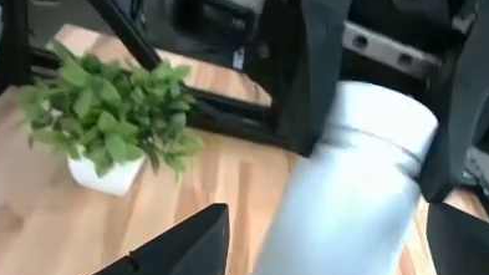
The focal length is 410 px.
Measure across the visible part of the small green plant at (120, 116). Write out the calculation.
Actual size ≈ 15.3 cm
Opposite edges: (21, 99), (187, 129)
Size in pixels = √((187 - 21)² + (129 - 99)²) = 169 px
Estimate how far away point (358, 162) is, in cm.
10.9
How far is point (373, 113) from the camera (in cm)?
10.9
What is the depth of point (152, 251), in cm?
7.5
